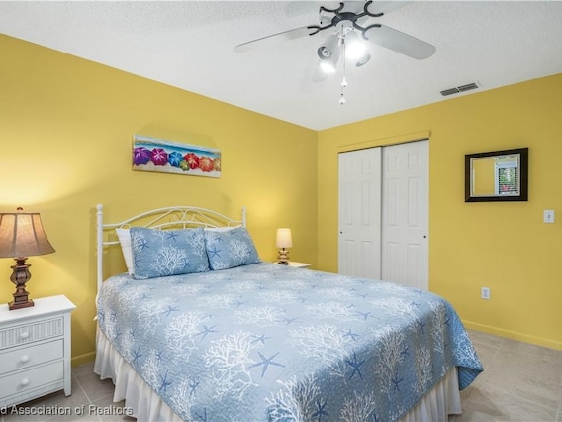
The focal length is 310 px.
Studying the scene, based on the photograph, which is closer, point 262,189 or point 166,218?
point 166,218

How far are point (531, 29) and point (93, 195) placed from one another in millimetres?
3431

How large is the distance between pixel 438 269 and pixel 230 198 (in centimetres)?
248

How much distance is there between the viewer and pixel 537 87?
9.60ft

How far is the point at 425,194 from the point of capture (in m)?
3.64

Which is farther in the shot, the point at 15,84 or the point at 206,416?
the point at 15,84

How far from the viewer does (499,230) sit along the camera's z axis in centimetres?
314

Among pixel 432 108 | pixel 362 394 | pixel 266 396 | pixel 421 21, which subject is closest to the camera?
pixel 266 396

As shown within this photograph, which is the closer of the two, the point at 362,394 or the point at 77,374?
the point at 362,394

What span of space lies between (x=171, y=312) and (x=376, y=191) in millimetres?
3172

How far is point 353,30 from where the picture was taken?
1.80 m

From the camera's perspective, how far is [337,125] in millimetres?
4387

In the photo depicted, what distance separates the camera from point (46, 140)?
2248mm

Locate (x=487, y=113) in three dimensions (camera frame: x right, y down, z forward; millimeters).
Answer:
(2084, -986, 3197)

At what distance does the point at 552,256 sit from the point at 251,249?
2.73 metres

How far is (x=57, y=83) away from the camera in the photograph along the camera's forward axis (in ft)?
7.52

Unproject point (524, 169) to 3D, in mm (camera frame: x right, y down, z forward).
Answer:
(2285, -385, 2978)

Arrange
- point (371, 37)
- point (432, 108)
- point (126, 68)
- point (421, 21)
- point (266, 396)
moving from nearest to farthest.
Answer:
1. point (266, 396)
2. point (371, 37)
3. point (421, 21)
4. point (126, 68)
5. point (432, 108)

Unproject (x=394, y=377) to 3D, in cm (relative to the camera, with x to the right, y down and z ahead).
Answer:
(51, 75, 140)

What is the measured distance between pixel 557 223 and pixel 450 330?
1.83 metres

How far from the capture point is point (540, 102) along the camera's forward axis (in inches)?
115

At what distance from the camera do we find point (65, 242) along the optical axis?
2329mm

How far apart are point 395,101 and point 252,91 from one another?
1.59m
